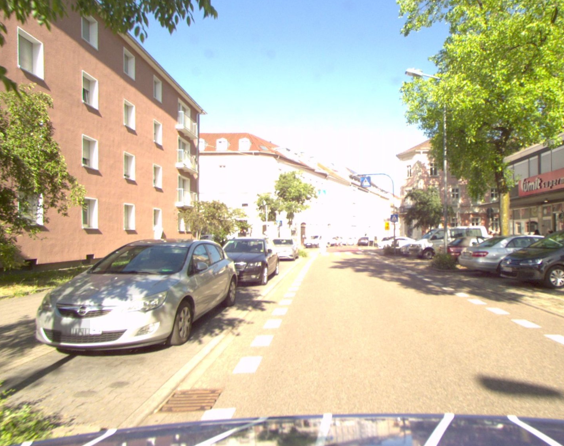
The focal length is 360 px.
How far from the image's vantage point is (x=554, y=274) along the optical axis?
8703 mm

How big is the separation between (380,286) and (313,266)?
7.58 metres

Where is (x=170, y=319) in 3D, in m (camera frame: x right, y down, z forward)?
(-1.42, 1.27, 4.94)

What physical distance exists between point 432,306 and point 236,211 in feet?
77.5

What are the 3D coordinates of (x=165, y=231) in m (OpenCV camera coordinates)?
(-7.46, 0.63, 25.18)

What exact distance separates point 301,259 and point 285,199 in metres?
5.76

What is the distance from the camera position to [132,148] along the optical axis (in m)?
21.3

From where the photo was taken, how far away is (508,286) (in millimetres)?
10423

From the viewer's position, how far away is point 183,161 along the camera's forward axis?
27235 mm

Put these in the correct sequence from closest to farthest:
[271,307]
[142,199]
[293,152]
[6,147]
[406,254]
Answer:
1. [271,307]
2. [6,147]
3. [142,199]
4. [406,254]
5. [293,152]

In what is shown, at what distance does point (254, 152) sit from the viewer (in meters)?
46.1

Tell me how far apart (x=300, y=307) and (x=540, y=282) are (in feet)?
21.4

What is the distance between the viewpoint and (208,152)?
46794mm

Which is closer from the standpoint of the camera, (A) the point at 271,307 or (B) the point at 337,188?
(A) the point at 271,307

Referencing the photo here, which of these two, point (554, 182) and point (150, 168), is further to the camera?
point (150, 168)

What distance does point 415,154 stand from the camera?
44.2m

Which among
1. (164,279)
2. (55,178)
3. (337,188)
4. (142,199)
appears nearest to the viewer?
(164,279)

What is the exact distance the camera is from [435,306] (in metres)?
7.79

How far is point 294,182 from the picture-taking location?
27.0 meters

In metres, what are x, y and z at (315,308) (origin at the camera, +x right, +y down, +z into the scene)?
(0.82, 1.94, 8.08)

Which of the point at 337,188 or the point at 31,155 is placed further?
the point at 337,188

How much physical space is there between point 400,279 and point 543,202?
15.9 m

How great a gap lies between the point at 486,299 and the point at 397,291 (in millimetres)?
2320
